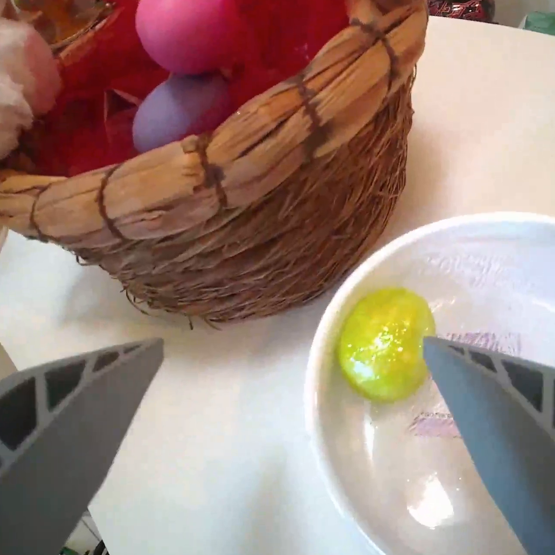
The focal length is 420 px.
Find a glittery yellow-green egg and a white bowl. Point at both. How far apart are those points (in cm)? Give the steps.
Glittery yellow-green egg: at (386, 344), depth ~ 14.8 cm
White bowl: at (524, 223), depth ~ 16.1 cm
Gap in the image plane ~ 7.3 cm
Depth gap = 16.1 - 14.8 = 1.3 cm
Total distance = sqrt(gap in the image plane**2 + depth gap**2) = sqrt(7.3**2 + 1.3**2) = 7.4 cm
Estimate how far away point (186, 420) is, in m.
0.208
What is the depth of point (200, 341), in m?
0.236
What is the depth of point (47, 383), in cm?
7.9
